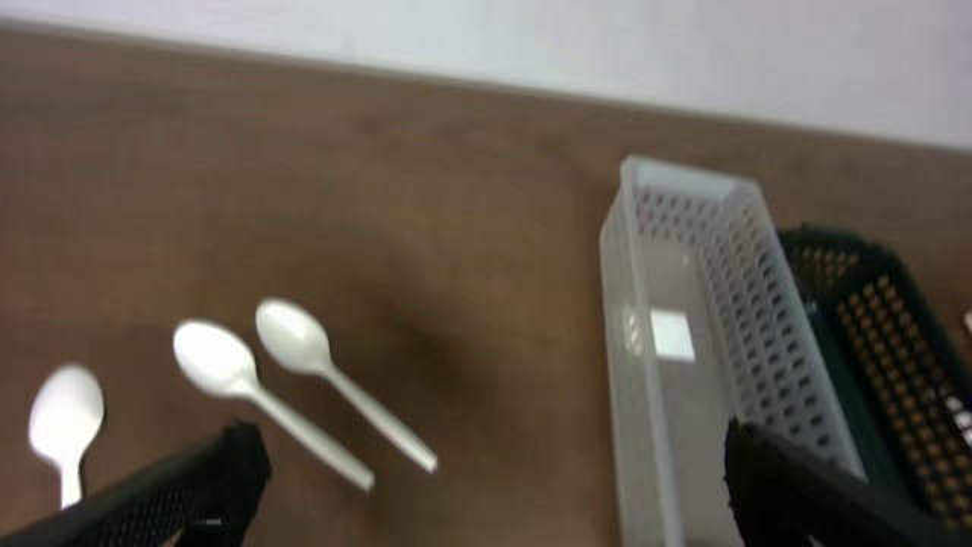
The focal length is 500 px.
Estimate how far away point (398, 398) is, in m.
0.355
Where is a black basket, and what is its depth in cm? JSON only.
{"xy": [899, 373], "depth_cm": 39.6}
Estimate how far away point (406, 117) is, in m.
0.526
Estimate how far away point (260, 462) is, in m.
0.096
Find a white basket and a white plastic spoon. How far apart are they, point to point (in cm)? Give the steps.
White basket: at (696, 275), depth: about 47.5 cm
White plastic spoon: at (69, 403), depth: about 30.9 cm
Gap across the image: about 47.3 cm
Depth gap = 47.5 - 30.9 = 16.6 cm
Total distance = sqrt(gap across the image^2 + depth gap^2) = sqrt(47.3^2 + 16.6^2) = 50.1 cm
